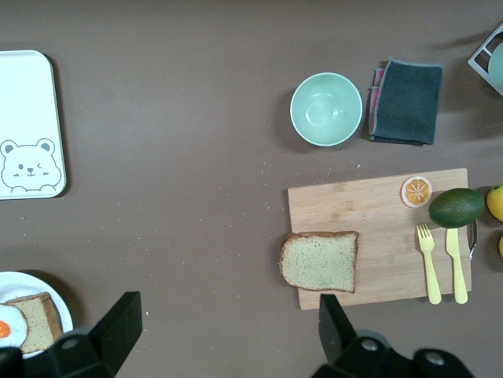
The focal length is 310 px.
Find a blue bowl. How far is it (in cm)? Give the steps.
Position in the image: (325, 105)
Endpoints: (326, 72), (326, 146)
Apparent span = 146 - 72 = 74 px
Actual span ≈ 12.0 cm
Distance from the camera = focal length * actual span / apparent span = 310 * 12.0 / 74 = 50.3 cm
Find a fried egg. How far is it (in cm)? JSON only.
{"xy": [12, 322], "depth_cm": 58.1}
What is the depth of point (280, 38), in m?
0.54
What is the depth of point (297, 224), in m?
0.57
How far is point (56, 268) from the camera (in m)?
0.60
